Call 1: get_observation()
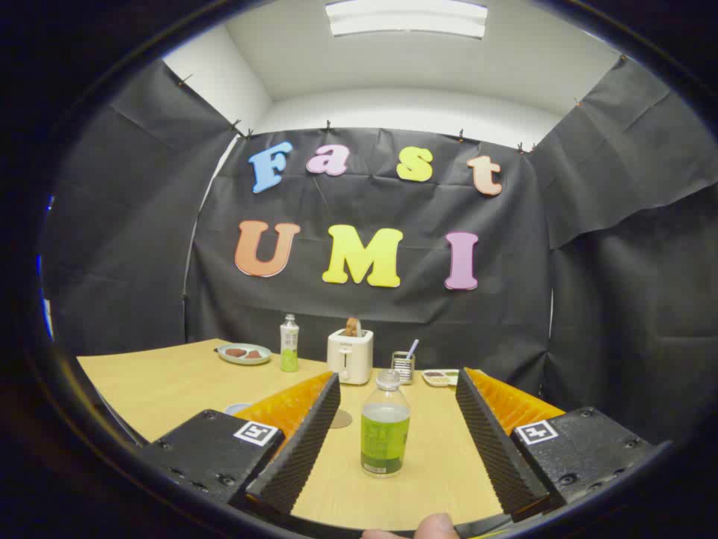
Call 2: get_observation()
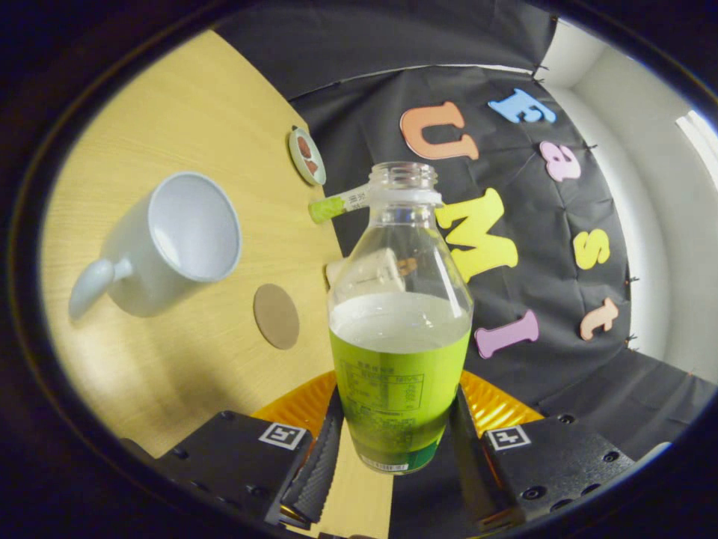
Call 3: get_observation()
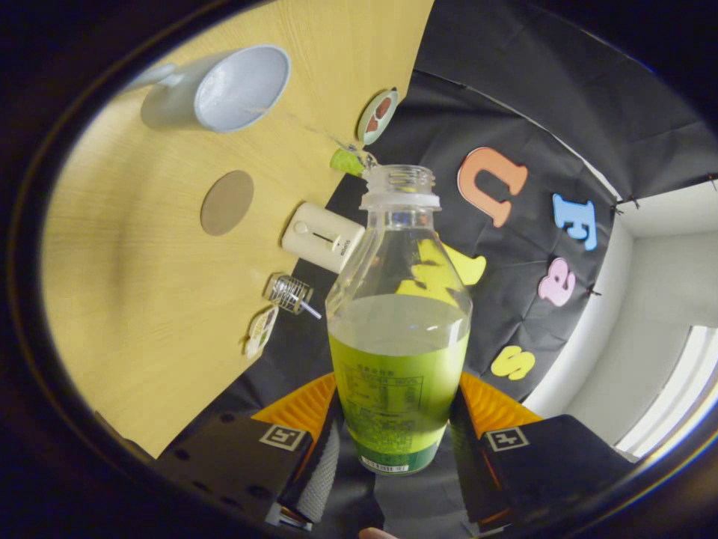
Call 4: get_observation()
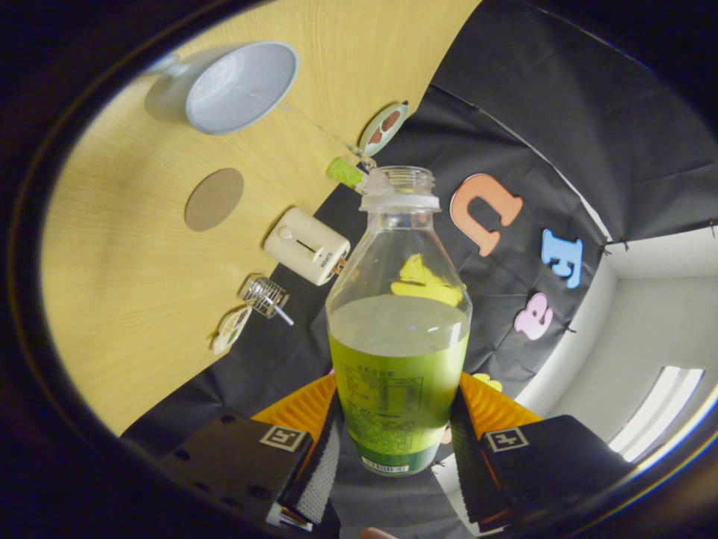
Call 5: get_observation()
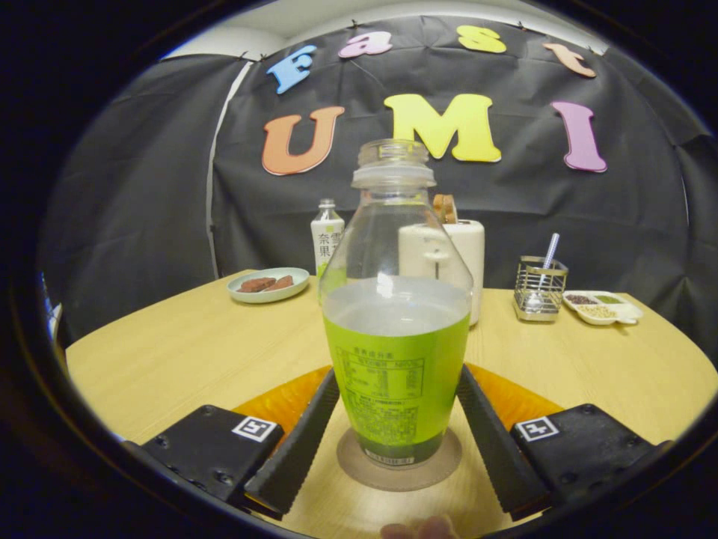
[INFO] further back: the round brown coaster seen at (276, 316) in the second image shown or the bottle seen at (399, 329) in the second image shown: the round brown coaster
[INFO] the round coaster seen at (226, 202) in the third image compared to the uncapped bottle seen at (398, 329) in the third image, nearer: the uncapped bottle
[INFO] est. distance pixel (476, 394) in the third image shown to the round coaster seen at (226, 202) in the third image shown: 0.38 m
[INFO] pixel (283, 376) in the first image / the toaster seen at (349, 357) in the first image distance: 0.22 m
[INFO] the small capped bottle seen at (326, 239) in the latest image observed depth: 0.38 m
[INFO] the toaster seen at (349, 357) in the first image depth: 0.61 m
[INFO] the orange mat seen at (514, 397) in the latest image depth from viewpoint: 0.08 m
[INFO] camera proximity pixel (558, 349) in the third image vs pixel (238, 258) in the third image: pixel (238, 258) in the third image
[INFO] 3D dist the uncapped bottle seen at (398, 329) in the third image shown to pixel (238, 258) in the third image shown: 0.42 m
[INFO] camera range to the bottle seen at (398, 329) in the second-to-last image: 0.09 m
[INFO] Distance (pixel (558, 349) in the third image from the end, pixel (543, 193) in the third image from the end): 0.91 m
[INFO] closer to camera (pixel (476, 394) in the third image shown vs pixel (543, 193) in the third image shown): pixel (476, 394) in the third image shown
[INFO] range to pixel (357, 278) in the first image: 0.98 m
